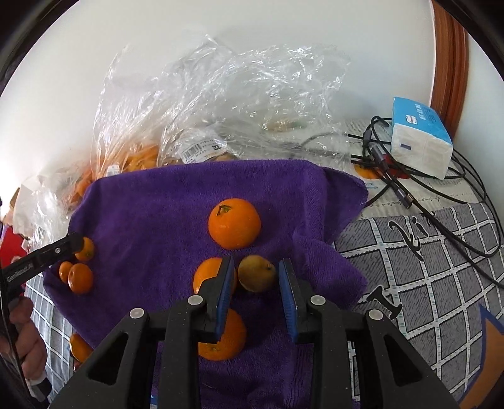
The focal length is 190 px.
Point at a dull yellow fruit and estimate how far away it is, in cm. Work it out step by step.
Location: (257, 275)
Edge pixels: (240, 262), (272, 285)
Size in the image = √((272 - 240)² + (285 - 262)²) = 39 px
Physical size ≈ 2.7 cm
Distance from the camera = focal length × physical size / size in the image = 190 × 2.7 / 39 = 13.2 cm
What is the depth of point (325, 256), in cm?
10.5
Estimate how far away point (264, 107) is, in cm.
22.8
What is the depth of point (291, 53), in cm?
14.8
